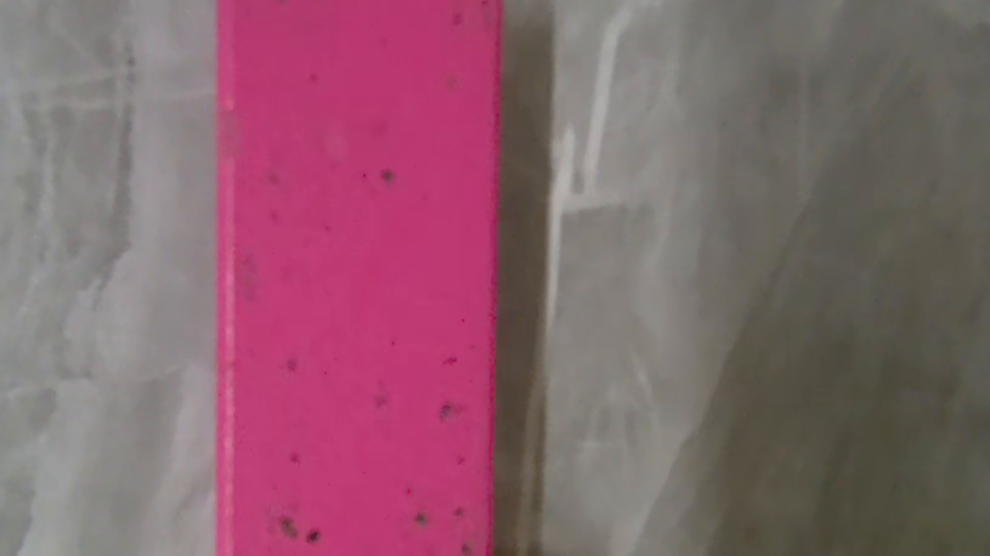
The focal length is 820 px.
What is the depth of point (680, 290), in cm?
10.6
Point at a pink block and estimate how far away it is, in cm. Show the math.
Position in the image: (358, 43)
Endpoints: (219, 267), (496, 269)
Apparent size = √((496 − 219)² + (269 − 267)²) = 277 px
Physical size ≈ 2.7 cm
Distance = focal length × physical size / apparent size = 820 × 2.7 / 277 = 8.0 cm
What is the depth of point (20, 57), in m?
0.088
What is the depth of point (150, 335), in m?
0.092
